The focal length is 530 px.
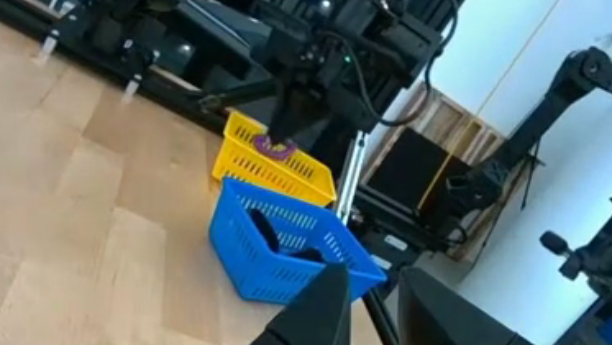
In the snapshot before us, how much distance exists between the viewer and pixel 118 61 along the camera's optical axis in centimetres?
68.5

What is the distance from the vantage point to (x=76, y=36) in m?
0.665

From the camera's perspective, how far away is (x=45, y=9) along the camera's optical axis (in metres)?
0.692

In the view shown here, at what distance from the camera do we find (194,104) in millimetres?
720

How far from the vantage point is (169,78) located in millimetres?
744

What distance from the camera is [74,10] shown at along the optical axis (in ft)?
2.174

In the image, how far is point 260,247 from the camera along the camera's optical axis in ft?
1.395

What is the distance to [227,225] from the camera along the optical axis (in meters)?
0.463

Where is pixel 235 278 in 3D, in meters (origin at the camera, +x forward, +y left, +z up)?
(0.442, 0.059, -0.089)

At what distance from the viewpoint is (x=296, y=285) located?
1.462 ft

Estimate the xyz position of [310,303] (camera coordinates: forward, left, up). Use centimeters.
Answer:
(8.5, -0.1, -2.1)
